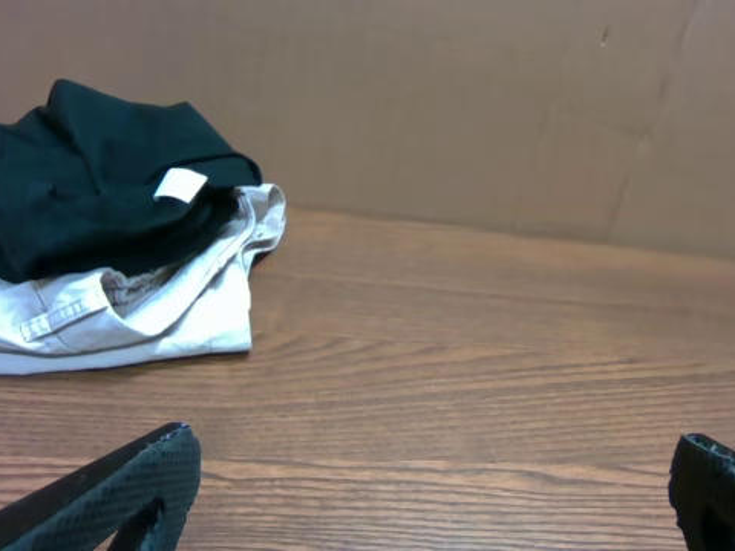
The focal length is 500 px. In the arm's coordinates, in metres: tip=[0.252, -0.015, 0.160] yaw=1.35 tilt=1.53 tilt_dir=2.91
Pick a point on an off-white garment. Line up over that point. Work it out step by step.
Off-white garment: pixel (91, 320)
Going straight down, the gripper lands: below the picture
Error right in the picture ≈ -0.184 m
Error up in the picture ≈ 0.175 m
Picture right, in the arm's axes = (cos(yaw), sin(yaw)) = (cos(1.35), sin(1.35)) = (0.219, 0.976)
Picture up, in the arm's axes = (-sin(yaw), cos(yaw)) = (-0.976, 0.219)
Move = error right × picture right + error up × picture up = -0.184 × (0.219, 0.976) + 0.175 × (-0.976, 0.219) = (-0.211, -0.141) m
New position = tip + move = (0.252, -0.015) + (-0.211, -0.141) = (0.041, -0.156) m
Distance to move = √((-0.211)² + (-0.141)²) = 0.254 m
Already lined up (within 0.02 m)? 0.254 ≥ 0.02, so no
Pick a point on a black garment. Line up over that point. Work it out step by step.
Black garment: pixel (57, 213)
Going straight down, the gripper lands: below the picture
Error right in the picture ≈ -0.215 m
Error up in the picture ≈ 0.206 m
Picture right, in the arm's axes = (cos(yaw), sin(yaw)) = (cos(1.35), sin(1.35)) = (0.219, 0.976)
Picture up, in the arm's axes = (-sin(yaw), cos(yaw)) = (-0.976, 0.219)
Move = error right × picture right + error up × picture up = -0.215 × (0.219, 0.976) + 0.206 × (-0.976, 0.219) = (-0.248, -0.165) m
New position = tip + move = (0.252, -0.015) + (-0.248, -0.165) = (0.004, -0.180) m
Distance to move = √((-0.248)² + (-0.165)²) = 0.298 m
Already lined up (within 0.02 m)? 0.298 ≥ 0.02, so no
